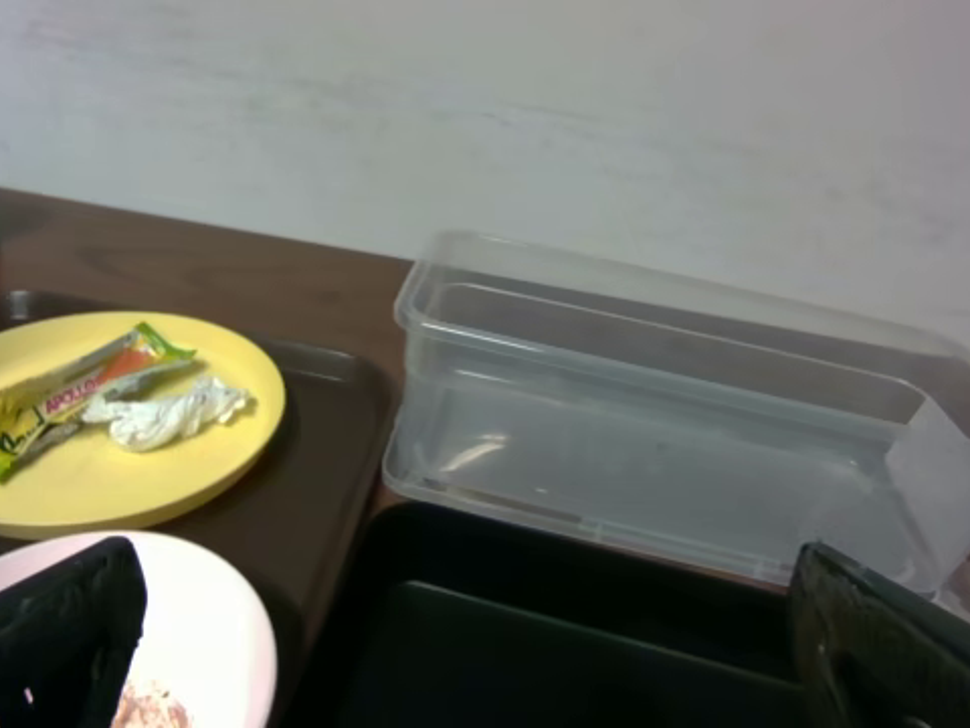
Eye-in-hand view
### What is the fingertip distance to the pale yellow plate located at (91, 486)?
28.3 cm.

### How much should the end effector move right or left, up or down, and forward or back to get to the white bowl located at (205, 654)?
Left by 9.0 cm / down by 12.1 cm / forward by 9.6 cm.

### Relative to the hand, does the white scrap fall on the left or right?
Left.

### How far ahead of your fingertips is the white scrap, counting only the way the gripper faces?
23.2 cm.

